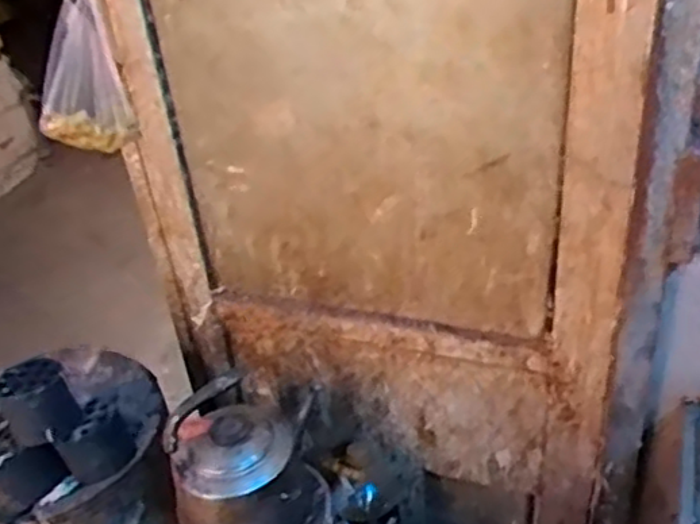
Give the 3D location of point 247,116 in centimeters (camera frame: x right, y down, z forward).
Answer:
(-14.3, -20.6, 115.7)

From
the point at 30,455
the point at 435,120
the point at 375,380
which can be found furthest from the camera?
the point at 375,380

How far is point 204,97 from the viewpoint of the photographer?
1.158 m

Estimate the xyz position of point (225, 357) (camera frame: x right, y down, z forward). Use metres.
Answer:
(-0.225, 0.174, 1.451)

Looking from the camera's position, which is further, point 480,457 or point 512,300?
point 480,457

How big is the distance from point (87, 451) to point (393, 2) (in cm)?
78.7

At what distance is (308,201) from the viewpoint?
1.203 metres

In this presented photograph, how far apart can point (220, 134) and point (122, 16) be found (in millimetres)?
202

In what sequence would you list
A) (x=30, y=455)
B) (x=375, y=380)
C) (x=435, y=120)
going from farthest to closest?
(x=375, y=380)
(x=30, y=455)
(x=435, y=120)

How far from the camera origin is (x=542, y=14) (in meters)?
0.933

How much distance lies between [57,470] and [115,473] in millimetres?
82

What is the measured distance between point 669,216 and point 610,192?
140mm

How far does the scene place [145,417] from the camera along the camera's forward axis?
140.0 cm

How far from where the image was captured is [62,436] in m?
1.191

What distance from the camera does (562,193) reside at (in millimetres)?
1031

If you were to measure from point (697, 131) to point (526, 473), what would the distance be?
72.5 centimetres

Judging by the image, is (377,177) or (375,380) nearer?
(377,177)

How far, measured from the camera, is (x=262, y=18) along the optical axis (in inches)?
41.89

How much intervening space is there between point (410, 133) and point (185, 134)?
35.2cm

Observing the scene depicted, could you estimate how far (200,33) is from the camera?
3.569ft

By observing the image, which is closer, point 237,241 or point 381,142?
point 381,142

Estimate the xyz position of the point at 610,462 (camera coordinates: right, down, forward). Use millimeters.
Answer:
(363, 280, 1060)

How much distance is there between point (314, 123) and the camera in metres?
1.107
